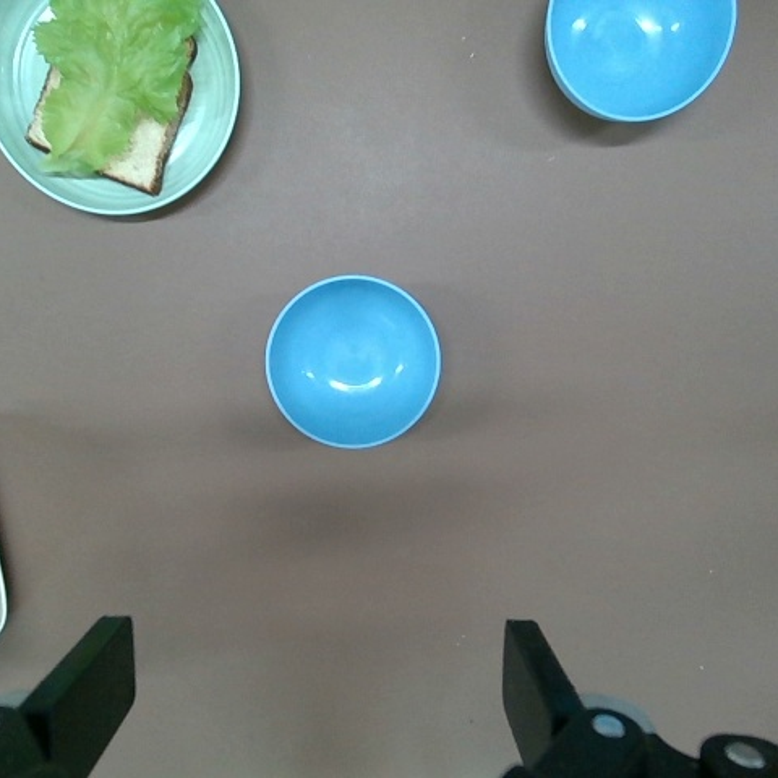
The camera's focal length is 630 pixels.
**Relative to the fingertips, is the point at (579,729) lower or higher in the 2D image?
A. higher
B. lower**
B

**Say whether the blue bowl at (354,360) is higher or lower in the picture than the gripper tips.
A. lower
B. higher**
B

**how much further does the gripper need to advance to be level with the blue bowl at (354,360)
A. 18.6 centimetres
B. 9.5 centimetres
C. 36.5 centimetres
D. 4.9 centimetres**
C

